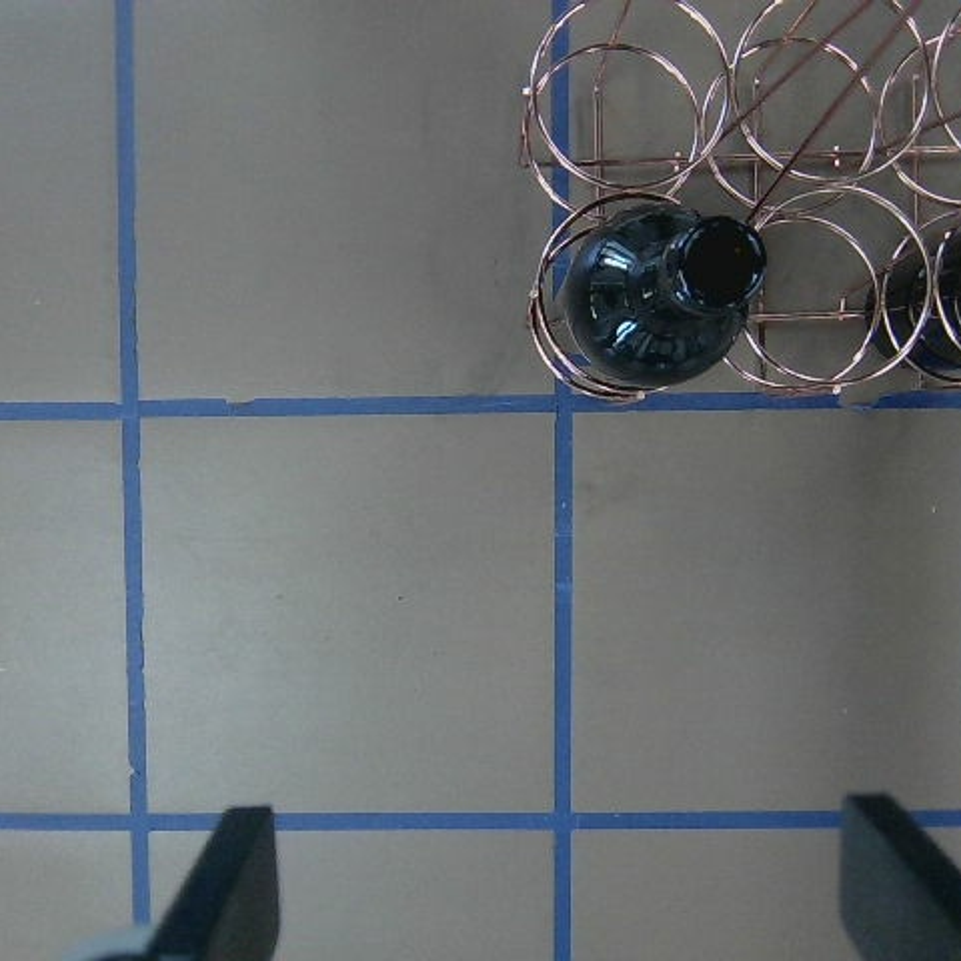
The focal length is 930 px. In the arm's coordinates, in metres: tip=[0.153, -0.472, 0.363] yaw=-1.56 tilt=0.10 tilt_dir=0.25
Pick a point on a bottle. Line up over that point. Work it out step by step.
Bottle: at (663, 281)
Going straight down, the gripper lands at: (523, 586)
Gap right in the picture: about 0.041 m
Gap up in the picture: about 0.121 m
Picture right, in the arm's axes = (cos(yaw), sin(yaw)) = (cos(-1.56), sin(-1.56)) = (0.011, -1.000)
Picture up, in the arm's axes = (-sin(yaw), cos(yaw)) = (1.000, 0.011)
Move = gap right * picture right + gap up * picture up = 0.041 * (0.011, -1.000) + 0.121 * (1.000, 0.011) = (0.121, -0.040) m
Target = tip + move = (0.153, -0.472) + (0.121, -0.040) = (0.274, -0.512) m
Length of the move = sqrt(0.121^2 + (-0.040)^2) = 0.127 m
Lined up before moving (within 0.02 m)? 0.127 >= 0.02, so no
